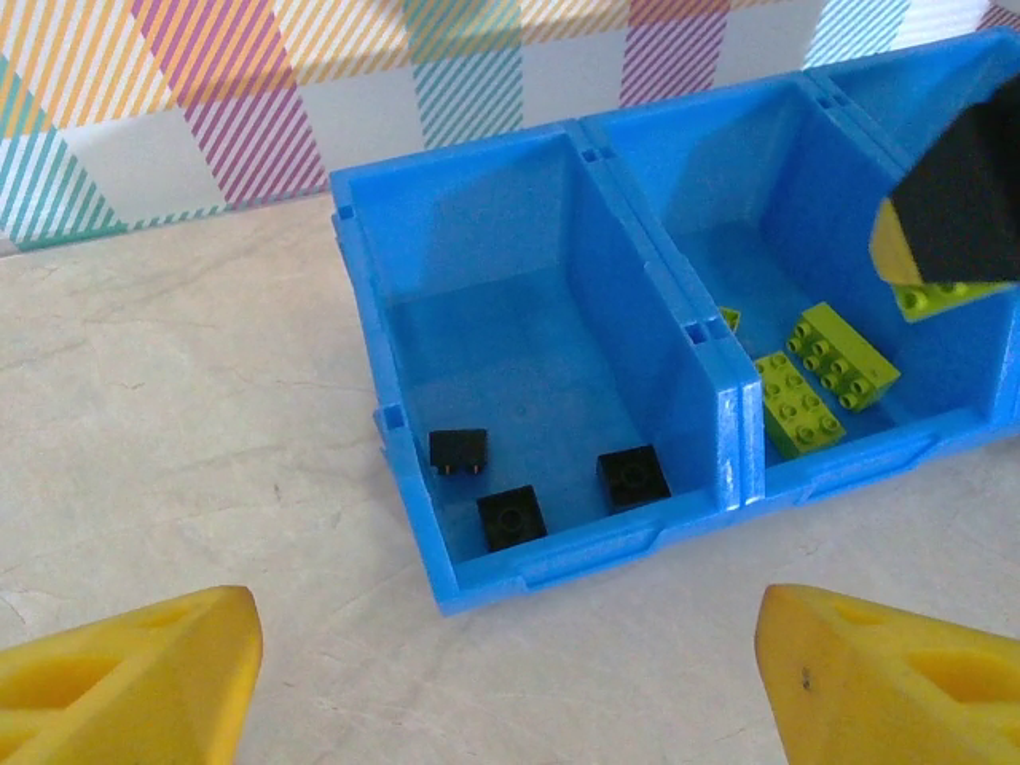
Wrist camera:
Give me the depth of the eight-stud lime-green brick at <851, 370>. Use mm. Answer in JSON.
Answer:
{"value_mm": 368}
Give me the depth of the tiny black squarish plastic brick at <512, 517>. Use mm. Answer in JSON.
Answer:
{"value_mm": 334}
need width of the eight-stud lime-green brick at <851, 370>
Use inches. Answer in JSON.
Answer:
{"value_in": 1.4}
